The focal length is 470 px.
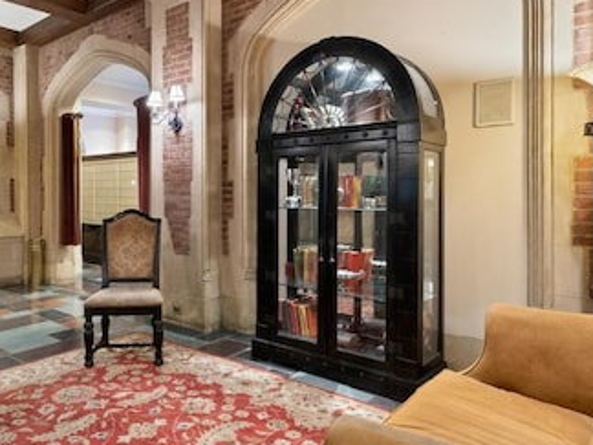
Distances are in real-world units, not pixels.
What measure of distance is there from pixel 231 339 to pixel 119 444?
197cm

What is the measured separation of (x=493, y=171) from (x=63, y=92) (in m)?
5.43

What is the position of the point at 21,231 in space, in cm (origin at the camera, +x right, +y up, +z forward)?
(-408, -15, 625)

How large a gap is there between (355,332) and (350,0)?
2564mm

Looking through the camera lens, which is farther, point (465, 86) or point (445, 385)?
point (465, 86)

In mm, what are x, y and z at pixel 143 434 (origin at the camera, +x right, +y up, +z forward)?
(-856, -1160, 2532)

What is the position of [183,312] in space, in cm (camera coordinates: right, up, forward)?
(-116, -89, 464)

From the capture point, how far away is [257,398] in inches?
124

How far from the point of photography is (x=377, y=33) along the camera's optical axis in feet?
12.3

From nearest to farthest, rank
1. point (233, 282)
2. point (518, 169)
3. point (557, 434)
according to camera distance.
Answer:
point (557, 434) → point (518, 169) → point (233, 282)

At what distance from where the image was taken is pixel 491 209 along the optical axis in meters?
3.50

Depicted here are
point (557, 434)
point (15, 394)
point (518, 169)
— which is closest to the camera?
point (557, 434)

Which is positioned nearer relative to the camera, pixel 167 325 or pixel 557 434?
pixel 557 434

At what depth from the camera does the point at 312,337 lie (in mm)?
3725

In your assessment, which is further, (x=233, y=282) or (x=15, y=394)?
(x=233, y=282)

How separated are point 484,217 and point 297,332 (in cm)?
154

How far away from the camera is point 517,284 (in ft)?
11.3

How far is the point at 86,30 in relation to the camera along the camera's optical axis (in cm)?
559

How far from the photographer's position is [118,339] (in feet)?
13.6

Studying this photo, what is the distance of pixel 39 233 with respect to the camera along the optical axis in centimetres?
637

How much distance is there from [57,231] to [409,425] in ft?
19.9

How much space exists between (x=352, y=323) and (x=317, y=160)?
1.21 metres

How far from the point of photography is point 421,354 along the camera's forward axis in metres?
3.29
